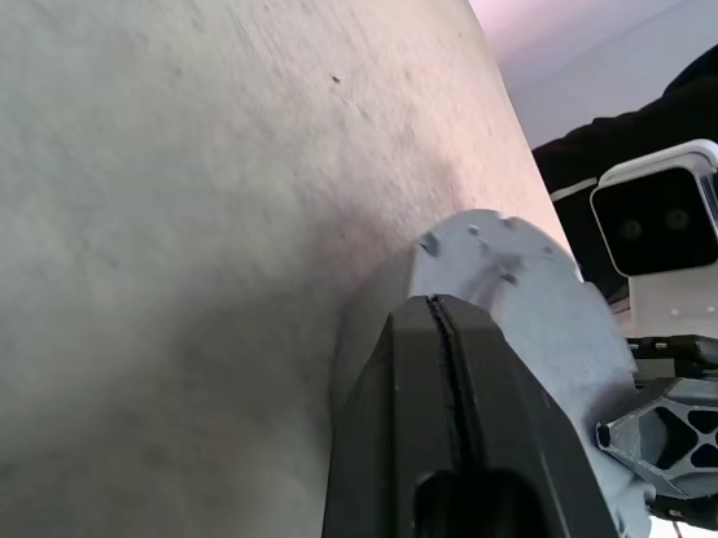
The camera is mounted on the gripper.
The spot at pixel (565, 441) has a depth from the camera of 6.3 cm.
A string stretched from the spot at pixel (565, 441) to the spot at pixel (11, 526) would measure 7.0 cm.
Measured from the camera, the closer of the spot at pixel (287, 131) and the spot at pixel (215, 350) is the spot at pixel (215, 350).
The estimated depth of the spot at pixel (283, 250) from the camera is 13.1 cm.
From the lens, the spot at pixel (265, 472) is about 9.8 cm away.
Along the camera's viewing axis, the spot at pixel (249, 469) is 9.6 cm out.
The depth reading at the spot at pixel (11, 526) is 6.4 cm.
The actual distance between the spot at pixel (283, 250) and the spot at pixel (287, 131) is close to 4.4 cm.
